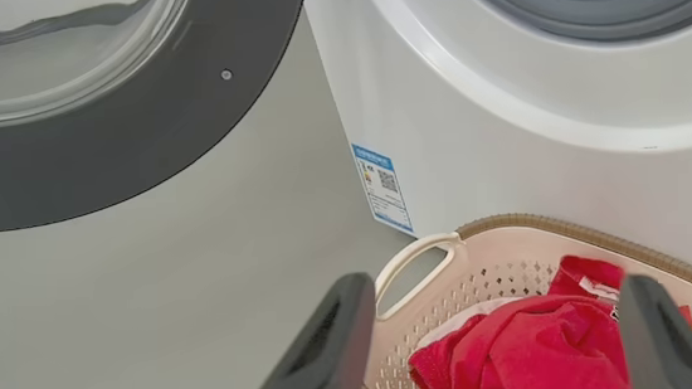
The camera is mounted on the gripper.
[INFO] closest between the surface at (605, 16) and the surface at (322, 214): The surface at (605, 16)
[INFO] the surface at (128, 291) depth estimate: 33.5 inches
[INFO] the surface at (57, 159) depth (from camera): 20.1 inches
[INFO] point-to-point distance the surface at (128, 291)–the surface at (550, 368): 24.1 inches
